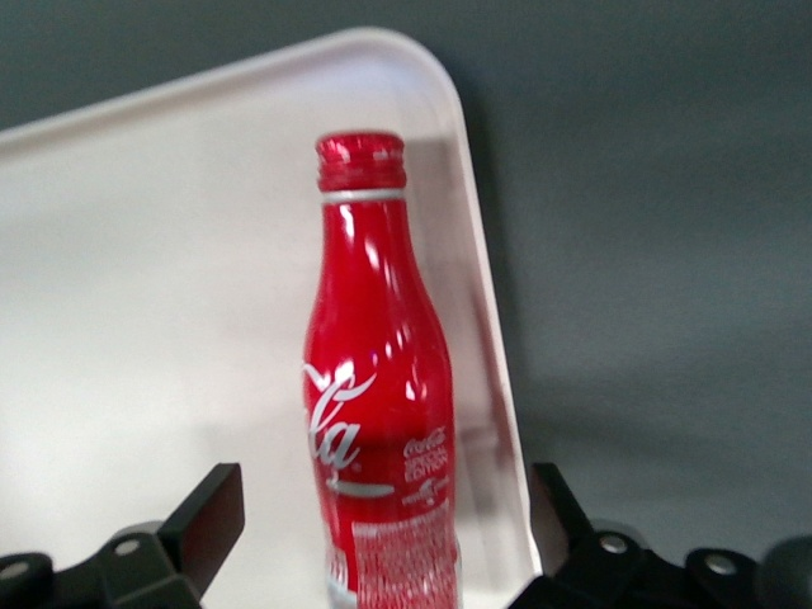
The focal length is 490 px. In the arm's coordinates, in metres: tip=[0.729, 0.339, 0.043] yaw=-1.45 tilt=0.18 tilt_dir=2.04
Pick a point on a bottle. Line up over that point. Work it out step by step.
Bottle: at (378, 406)
Going straight down, the gripper lands at: (385, 464)
Offset right in the image ≈ -0.002 m
Offset up in the image ≈ 0.020 m
Image right, in the arm's axes = (cos(yaw), sin(yaw)) = (cos(-1.45), sin(-1.45)) = (0.121, -0.993)
Image up, in the arm's axes = (-sin(yaw), cos(yaw)) = (0.993, 0.121)
Move = offset right * image right + offset up * image up = -0.002 * (0.121, -0.993) + 0.020 * (0.993, 0.121) = (0.020, 0.004) m
New position = tip + move = (0.729, 0.339) + (0.020, 0.004) = (0.749, 0.343) m
Distance to move = sqrt(0.020^2 + 0.004^2) = 0.02040 m
Lined up before the move (within 0.02 m)? 0.02040 >= 0.02, so no
